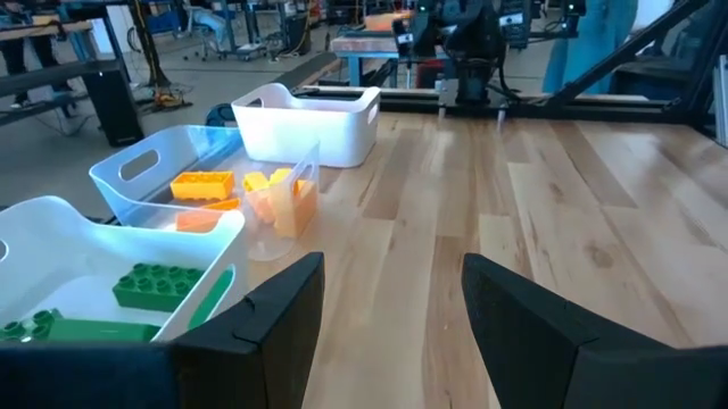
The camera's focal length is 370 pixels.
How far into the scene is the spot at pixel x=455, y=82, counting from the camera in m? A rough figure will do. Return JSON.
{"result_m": 0.74}
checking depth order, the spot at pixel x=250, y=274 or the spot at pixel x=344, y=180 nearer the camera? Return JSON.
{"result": "spot at pixel x=250, y=274"}
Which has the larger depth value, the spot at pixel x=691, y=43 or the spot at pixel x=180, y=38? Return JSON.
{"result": "spot at pixel x=180, y=38"}
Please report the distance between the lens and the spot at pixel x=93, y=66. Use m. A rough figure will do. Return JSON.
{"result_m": 2.91}
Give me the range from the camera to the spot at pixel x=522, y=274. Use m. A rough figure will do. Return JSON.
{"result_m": 0.33}
